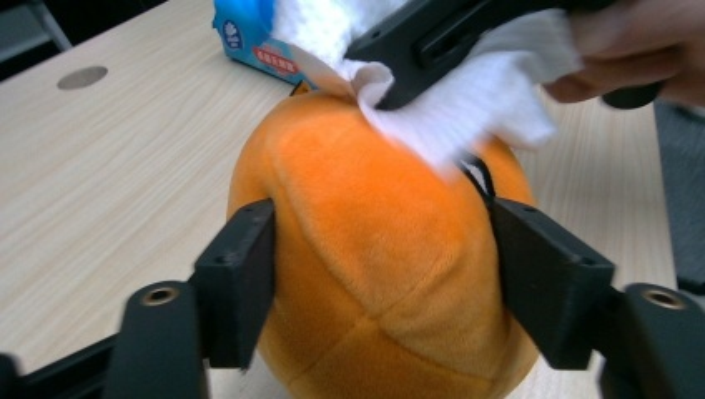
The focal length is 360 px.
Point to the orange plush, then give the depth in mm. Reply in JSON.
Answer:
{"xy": [374, 250], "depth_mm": 84}

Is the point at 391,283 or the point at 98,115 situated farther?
the point at 98,115

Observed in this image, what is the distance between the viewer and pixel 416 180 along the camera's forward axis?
9.6 cm

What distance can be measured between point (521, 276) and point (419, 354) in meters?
0.029

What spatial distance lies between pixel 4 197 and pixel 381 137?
30.3 cm

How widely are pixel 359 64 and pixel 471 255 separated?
59mm

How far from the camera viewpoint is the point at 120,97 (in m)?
0.342

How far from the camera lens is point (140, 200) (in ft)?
0.801

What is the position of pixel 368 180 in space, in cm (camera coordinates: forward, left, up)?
(9.5, -0.4, 0.5)

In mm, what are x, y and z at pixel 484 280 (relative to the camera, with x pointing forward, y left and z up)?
(81, -30, -18)

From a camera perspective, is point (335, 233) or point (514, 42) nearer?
point (335, 233)

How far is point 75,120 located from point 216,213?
0.202 meters

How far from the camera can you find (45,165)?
0.280 meters

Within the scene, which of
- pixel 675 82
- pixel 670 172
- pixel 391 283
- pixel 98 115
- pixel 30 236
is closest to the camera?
pixel 391 283

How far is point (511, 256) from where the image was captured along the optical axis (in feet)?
0.278

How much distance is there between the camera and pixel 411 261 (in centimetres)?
8.8

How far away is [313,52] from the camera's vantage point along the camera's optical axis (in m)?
0.097

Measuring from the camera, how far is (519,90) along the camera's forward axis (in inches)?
4.21
